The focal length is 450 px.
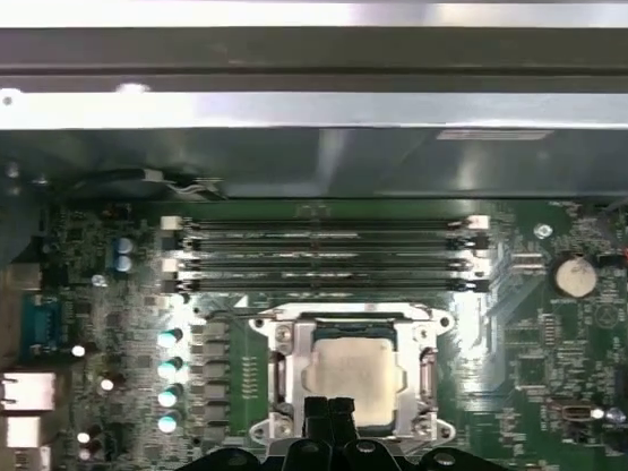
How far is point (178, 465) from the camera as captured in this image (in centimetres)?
22.0

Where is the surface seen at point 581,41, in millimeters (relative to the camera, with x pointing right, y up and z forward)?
(49, 36, 84)

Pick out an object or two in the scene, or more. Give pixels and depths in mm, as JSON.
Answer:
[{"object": "cpu cover", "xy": [277, 382], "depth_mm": 221}]

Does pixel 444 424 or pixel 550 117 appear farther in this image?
pixel 444 424

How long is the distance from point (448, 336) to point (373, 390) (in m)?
0.047

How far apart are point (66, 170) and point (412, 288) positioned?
16.4 centimetres

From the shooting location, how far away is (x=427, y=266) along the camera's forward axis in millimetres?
229

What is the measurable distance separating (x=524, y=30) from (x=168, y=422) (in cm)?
21.4

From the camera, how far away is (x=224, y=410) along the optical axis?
21.8 cm

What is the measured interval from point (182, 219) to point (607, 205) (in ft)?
0.697

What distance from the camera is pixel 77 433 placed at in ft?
0.711

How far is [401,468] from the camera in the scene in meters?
0.109

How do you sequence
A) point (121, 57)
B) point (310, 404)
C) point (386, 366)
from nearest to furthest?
point (121, 57) → point (310, 404) → point (386, 366)

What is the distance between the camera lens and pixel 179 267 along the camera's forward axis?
210 millimetres

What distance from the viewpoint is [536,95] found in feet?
0.276

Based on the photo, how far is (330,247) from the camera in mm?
228

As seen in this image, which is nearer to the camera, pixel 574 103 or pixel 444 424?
pixel 574 103

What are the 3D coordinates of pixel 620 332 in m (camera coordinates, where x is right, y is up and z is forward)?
(0.158, -0.050, 0.233)
